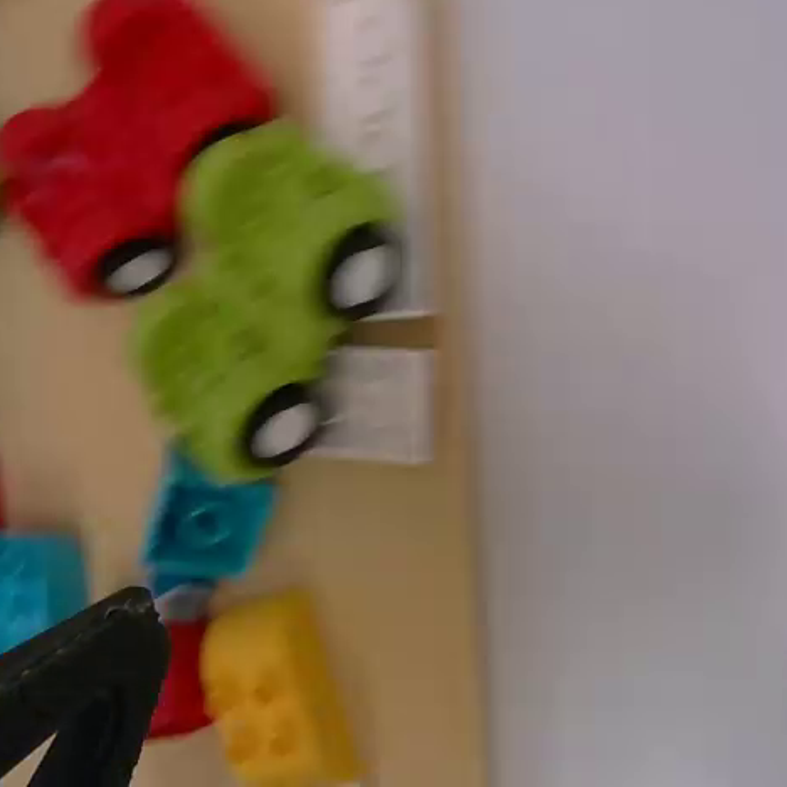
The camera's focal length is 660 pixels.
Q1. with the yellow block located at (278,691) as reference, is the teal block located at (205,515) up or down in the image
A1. up

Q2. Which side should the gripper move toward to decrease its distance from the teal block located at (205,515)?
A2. left

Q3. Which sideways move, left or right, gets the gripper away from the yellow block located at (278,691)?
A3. right

